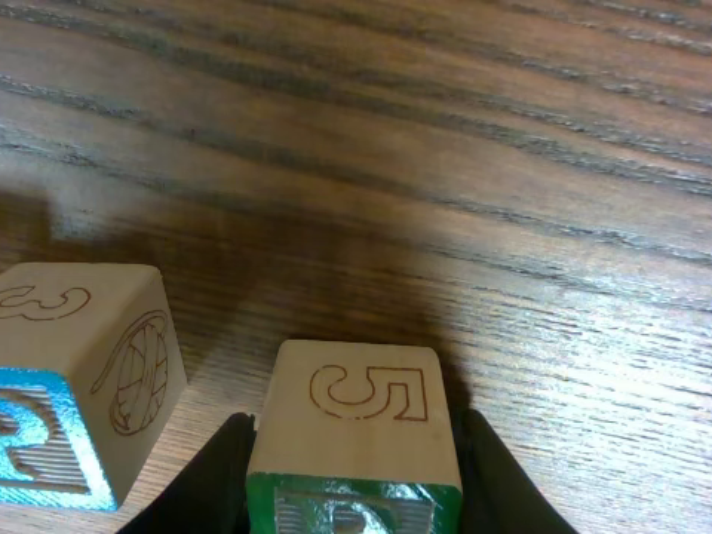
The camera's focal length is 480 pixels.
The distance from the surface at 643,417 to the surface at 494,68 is 7.3 cm.
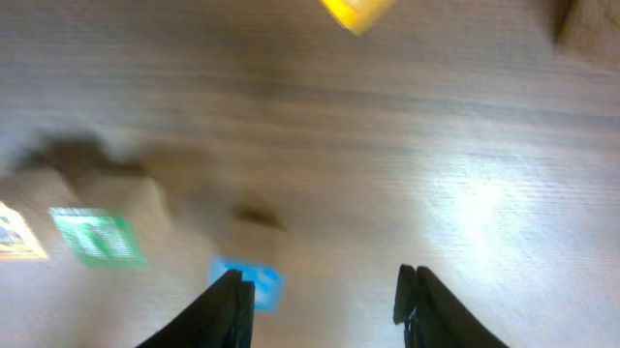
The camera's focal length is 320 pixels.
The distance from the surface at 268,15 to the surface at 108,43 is 6.4 cm.
